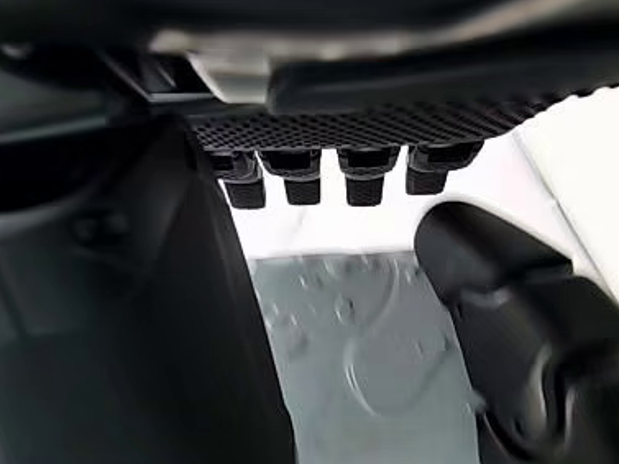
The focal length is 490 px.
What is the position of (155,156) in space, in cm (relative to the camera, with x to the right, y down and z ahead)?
(-1.6, -0.7, 5.2)

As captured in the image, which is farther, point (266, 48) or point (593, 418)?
point (593, 418)

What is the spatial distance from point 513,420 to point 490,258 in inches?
1.24

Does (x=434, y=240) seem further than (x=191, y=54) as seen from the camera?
Yes

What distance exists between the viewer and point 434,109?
7.1 centimetres

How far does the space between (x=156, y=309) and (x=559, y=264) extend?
0.250 ft

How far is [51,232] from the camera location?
0.044 m

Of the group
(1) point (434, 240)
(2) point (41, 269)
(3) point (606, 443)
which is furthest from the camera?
(1) point (434, 240)

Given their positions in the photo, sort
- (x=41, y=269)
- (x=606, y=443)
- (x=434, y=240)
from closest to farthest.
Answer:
(x=41, y=269)
(x=606, y=443)
(x=434, y=240)

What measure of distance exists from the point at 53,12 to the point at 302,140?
0.149 feet

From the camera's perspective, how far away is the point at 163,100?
6.6cm

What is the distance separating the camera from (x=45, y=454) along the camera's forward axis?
4.8cm

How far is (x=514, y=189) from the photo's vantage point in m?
0.643

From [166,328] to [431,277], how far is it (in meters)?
0.073

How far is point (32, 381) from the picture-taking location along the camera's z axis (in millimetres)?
46

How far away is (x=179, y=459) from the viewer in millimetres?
52

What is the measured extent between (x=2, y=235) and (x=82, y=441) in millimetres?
21

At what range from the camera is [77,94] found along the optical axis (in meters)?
0.051

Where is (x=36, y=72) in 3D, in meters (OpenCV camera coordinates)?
(-0.027, -0.015, 0.051)

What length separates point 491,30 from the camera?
0.162 feet

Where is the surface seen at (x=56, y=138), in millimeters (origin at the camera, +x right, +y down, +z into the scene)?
(-25, -9, 50)

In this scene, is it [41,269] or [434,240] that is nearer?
[41,269]
